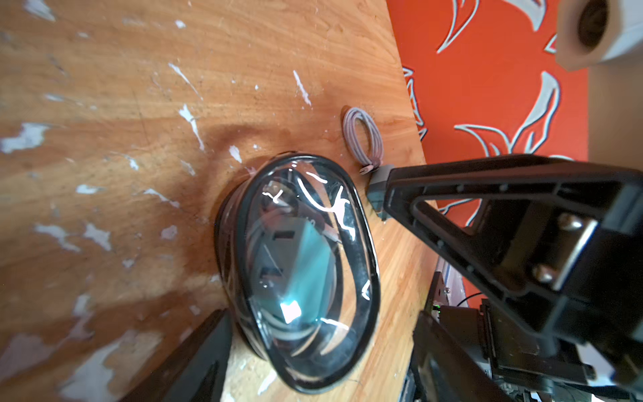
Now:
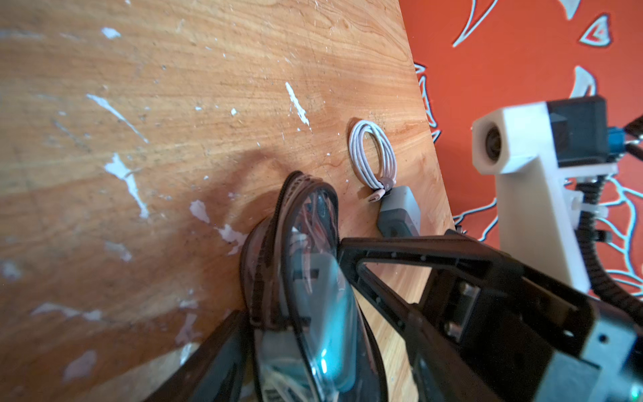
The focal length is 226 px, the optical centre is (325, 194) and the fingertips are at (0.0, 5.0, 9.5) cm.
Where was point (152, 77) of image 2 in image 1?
[204, 56]
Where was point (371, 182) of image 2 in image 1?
[362, 158]
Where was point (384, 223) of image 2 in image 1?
[372, 193]
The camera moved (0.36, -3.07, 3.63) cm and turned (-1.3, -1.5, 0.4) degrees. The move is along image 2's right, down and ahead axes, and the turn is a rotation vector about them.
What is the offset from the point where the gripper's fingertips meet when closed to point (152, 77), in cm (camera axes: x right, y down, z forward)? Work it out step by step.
In image 1: (204, 56)
Lens distortion: small
Without the rotation = (204, 56) rotated by (1.3, 1.5, -0.4) degrees = (209, 52)
Disparity in x = 209 − 152 = 57 px
Pixels from centre = 209 − 325 = -116 px
Depth = (focal length × move right − pixels from centre × move ahead) / disparity = (226 × 0.36 − (-116) × 3.63) / 57 = (81.36 − (-421.08)) / 57 = 502.44 / 57 = 8.8 cm
Right of the camera ≈ -6.8 cm
Down from the camera ≈ -4.3 cm
From the fingertips = (right, down, depth) − fingertips = (-6.8, -4.3, 8.8) − (0.0, 5.0, 9.5) = (-6.8, -9.3, -0.7) cm
Would the fingertips close on that exact spot? no
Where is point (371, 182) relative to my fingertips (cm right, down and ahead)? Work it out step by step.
In image 1: (362, 158)
Lens distortion: small, but non-square pixels can throw off triangulation
Depth ≈ 19.7 cm
Right of the camera = (x − centre x) × depth / focal length = (371 − 325) × 19.7 / 226 = 4.0 cm
Down from the camera = (y − centre y) × depth / focal length = (182 − 194) × 19.7 / 226 = -1.0 cm
From the fingertips = (right, down, depth) − fingertips = (4.0, -1.0, 19.7) − (0.0, 5.0, 9.5) = (4.0, -6.0, 10.2) cm
Would the fingertips close on that exact spot? no
